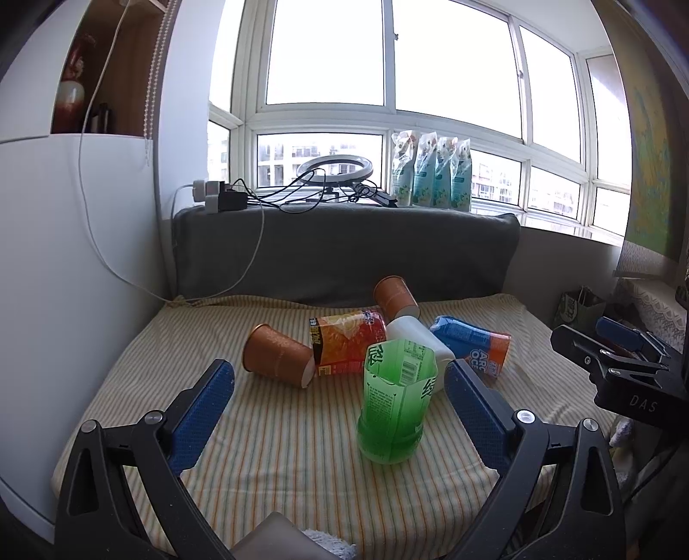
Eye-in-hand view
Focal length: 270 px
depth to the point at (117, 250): 36.8 cm
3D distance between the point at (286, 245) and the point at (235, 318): 17.8 cm
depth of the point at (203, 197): 49.5 cm
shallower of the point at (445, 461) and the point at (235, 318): the point at (445, 461)
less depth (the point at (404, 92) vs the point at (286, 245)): the point at (286, 245)
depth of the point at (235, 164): 108.8 cm
